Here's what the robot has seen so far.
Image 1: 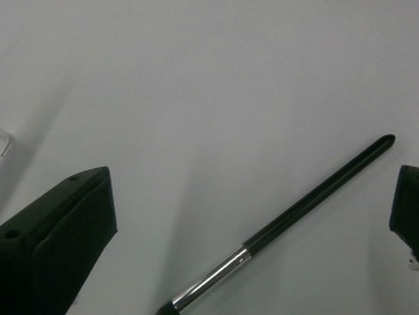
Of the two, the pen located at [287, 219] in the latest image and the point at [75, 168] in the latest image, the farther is the point at [75, 168] in the latest image.
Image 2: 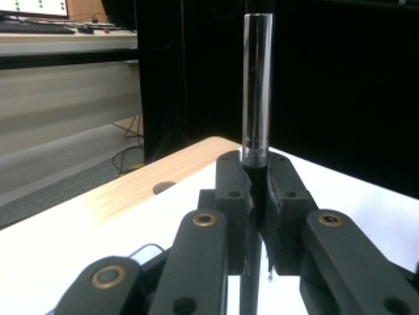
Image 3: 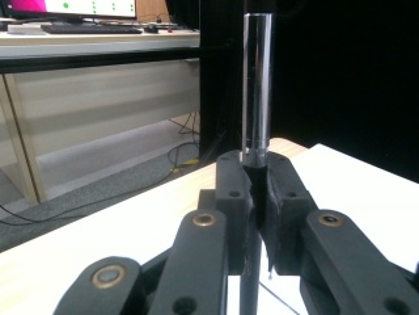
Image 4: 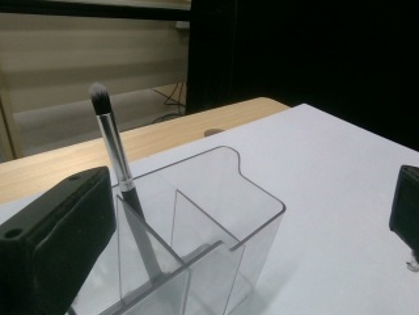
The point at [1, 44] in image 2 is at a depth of 113.2 centimetres.
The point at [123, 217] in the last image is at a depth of 15.0 centimetres.
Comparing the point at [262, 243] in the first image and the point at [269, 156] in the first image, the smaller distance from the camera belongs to the point at [262, 243] in the first image.
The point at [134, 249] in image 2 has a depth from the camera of 33.3 centimetres.
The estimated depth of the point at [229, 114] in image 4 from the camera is 55.8 centimetres.
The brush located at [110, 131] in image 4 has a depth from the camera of 13.0 centimetres.
